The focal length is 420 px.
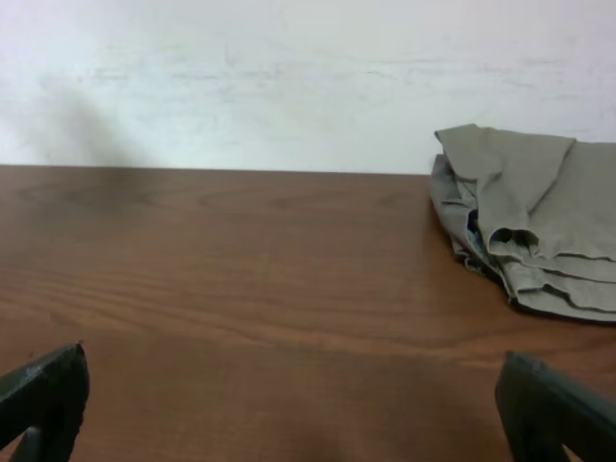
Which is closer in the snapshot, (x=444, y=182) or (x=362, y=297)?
(x=362, y=297)

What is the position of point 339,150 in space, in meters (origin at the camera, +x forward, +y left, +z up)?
(0.613, -0.046, 0.118)

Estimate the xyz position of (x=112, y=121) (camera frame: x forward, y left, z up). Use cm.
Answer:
(64.5, 31.0, 17.4)

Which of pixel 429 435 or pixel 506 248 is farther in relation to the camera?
pixel 506 248

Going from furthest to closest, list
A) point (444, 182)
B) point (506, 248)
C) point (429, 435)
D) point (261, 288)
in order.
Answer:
point (444, 182) → point (261, 288) → point (506, 248) → point (429, 435)

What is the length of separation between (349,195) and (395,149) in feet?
0.341

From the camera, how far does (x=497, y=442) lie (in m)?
0.260

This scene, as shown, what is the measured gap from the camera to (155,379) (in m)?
0.306

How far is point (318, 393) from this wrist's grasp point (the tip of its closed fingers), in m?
0.215

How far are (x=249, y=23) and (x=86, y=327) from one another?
419 millimetres

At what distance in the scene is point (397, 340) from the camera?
33.6 cm

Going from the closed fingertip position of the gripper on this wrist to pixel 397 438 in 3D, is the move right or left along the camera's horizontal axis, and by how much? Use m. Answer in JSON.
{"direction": "right", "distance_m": 0.060}

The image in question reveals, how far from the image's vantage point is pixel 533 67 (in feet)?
1.694

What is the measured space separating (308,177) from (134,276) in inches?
11.67

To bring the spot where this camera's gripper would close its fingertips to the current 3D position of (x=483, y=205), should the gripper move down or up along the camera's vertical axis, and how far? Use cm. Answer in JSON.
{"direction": "up", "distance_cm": 5.7}

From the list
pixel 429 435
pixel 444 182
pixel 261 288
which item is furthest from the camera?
pixel 444 182

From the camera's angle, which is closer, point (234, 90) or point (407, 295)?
point (407, 295)

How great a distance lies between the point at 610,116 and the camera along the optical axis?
1.740 ft

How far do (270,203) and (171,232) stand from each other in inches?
5.26

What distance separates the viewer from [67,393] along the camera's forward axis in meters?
0.085

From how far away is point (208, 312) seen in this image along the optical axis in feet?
1.213

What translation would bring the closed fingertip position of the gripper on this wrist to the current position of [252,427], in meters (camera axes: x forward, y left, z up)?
(0.176, 0.033, -0.095)

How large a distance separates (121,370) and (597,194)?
1.538ft

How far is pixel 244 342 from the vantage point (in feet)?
1.108

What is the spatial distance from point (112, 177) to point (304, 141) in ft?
1.014

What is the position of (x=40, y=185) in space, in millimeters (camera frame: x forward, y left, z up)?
(627, 416, 71)

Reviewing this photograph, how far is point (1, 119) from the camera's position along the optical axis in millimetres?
675
